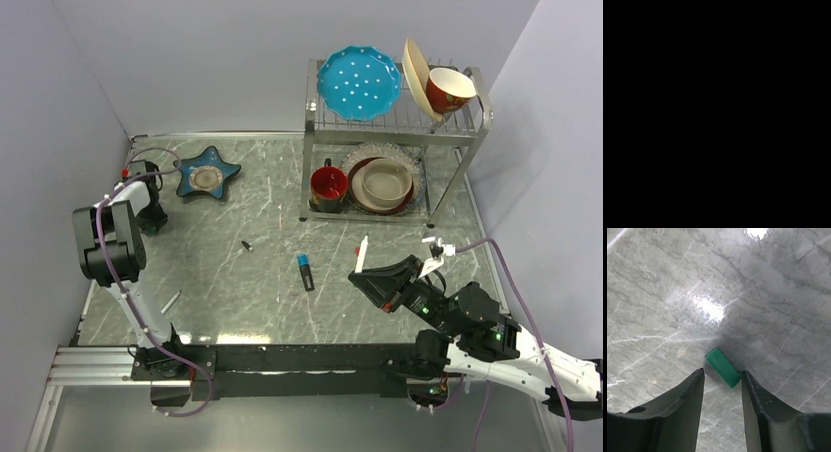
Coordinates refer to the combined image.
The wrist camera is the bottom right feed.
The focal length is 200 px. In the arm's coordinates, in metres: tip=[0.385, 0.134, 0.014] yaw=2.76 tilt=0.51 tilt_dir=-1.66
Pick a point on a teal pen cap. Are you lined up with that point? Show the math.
Teal pen cap: pixel (722, 367)
Spot straight below the gripper: (723, 374)
Gap right in the picture ≈ 0.000 m
Gap up in the picture ≈ 0.006 m
Picture right, in the arm's axes = (cos(yaw), sin(yaw)) = (cos(2.76), sin(2.76)) = (-0.928, 0.372)
Picture up, in the arm's axes = (-sin(yaw), cos(yaw)) = (-0.372, -0.928)
Move = gap right * picture right + gap up * picture up = 0.000 * (-0.928, 0.372) + 0.006 * (-0.372, -0.928) = (-0.002, -0.006) m
Target = tip + move = (0.385, 0.134) + (-0.002, -0.006) = (0.383, 0.128) m
Length of the move = sqrt((-0.002)^2 + (-0.006)^2) = 0.006 m
Lined up (within 0.02 m)? 0.006 < 0.02, so yes
